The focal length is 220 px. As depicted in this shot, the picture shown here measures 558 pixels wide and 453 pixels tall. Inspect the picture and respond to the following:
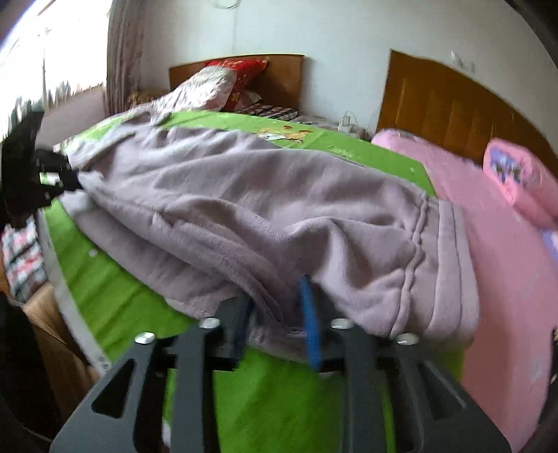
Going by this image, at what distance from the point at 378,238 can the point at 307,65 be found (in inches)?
64.89

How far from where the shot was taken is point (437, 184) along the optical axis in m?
0.56

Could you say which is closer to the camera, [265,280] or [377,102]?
[265,280]

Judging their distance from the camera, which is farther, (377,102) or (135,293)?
(377,102)

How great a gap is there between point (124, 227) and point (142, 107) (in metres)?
1.65

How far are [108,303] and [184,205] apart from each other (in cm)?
10.7

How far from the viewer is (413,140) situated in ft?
3.11

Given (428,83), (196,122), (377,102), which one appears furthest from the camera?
(377,102)

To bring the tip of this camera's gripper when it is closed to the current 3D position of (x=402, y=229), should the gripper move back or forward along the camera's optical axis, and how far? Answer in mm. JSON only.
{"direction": "forward", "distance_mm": 32}

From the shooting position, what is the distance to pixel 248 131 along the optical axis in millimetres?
450

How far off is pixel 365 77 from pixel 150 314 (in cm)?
166.8

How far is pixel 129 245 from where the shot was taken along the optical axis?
162mm

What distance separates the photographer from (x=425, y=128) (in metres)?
1.02

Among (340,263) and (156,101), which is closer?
(340,263)

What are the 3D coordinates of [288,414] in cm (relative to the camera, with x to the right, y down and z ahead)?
(0.6, 10.3, 8.8)

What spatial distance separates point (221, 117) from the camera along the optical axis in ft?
1.83

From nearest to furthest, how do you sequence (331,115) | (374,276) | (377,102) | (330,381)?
(330,381) < (374,276) < (377,102) < (331,115)

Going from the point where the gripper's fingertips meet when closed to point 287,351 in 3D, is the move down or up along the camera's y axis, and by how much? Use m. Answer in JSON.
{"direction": "down", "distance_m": 0.034}

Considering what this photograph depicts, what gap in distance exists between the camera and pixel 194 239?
0.407ft

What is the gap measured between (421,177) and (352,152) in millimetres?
153

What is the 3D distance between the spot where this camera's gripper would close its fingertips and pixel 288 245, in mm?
29

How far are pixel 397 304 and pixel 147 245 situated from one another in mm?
194

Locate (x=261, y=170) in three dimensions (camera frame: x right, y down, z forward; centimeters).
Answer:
(-1.8, -6.2, 21.3)

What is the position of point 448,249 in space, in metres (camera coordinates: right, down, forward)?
(0.148, 0.016, 0.145)

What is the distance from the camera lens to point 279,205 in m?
0.19

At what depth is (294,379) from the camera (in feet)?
0.35

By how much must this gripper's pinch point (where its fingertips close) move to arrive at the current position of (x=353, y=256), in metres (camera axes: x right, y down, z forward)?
(0.049, -0.019, 0.009)
